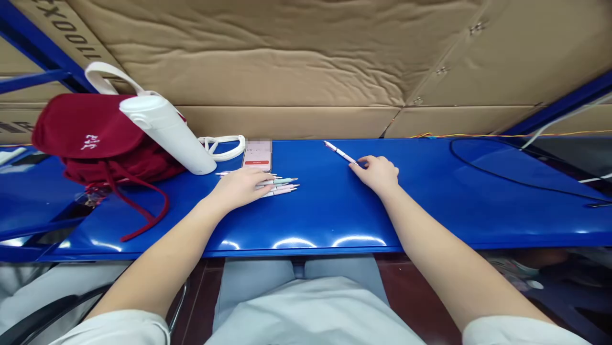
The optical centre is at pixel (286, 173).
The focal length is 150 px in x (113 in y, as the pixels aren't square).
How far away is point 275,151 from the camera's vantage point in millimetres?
450

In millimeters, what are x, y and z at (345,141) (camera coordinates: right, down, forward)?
(196, -139, 499)

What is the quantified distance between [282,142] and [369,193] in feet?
0.999

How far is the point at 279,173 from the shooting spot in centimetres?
38.3

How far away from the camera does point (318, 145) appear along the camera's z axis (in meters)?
0.458

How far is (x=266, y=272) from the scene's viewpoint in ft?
1.308

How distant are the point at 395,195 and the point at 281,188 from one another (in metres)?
0.224

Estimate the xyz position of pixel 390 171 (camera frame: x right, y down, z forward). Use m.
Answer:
(0.225, -0.005, 0.326)

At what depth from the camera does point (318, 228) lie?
282 millimetres

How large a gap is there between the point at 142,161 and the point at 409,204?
1.693ft

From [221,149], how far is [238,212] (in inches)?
11.75

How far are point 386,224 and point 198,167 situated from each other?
42.9cm

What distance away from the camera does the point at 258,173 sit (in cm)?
29.8

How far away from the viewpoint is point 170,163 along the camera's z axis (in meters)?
0.343

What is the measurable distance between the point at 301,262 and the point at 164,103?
64.7cm

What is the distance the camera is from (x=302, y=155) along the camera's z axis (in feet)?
1.403

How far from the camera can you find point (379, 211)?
0.311 metres

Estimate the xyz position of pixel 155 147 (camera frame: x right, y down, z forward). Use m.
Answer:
(-0.265, -0.071, 0.306)
